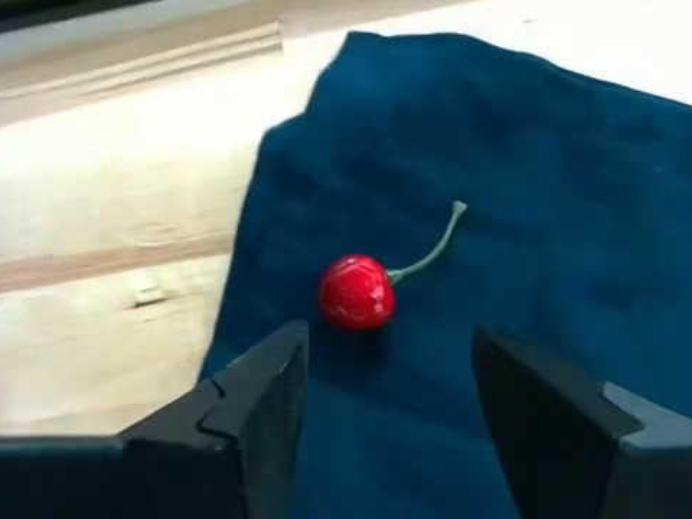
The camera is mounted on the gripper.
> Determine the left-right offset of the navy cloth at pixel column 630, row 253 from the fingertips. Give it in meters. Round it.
right 0.07 m
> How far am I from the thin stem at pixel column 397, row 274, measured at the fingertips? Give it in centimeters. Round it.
about 3 cm
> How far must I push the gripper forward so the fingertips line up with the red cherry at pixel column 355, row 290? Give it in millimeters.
about 23 mm
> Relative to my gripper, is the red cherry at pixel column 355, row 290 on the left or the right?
left
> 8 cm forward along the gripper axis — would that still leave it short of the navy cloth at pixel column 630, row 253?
no
